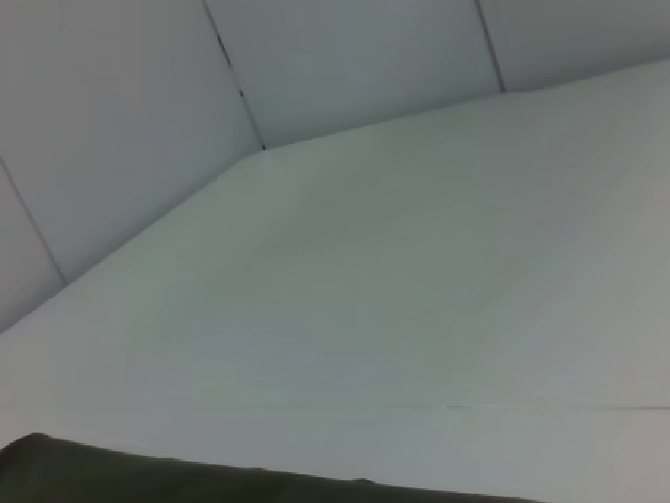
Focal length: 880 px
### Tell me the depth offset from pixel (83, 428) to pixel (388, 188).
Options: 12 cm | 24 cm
24 cm

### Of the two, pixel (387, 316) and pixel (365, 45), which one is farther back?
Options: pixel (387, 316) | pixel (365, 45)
pixel (365, 45)

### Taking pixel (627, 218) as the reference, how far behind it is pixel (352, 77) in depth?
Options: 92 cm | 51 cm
51 cm

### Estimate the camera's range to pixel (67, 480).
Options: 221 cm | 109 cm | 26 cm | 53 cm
53 cm

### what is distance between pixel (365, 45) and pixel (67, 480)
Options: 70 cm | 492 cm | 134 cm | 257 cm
70 cm

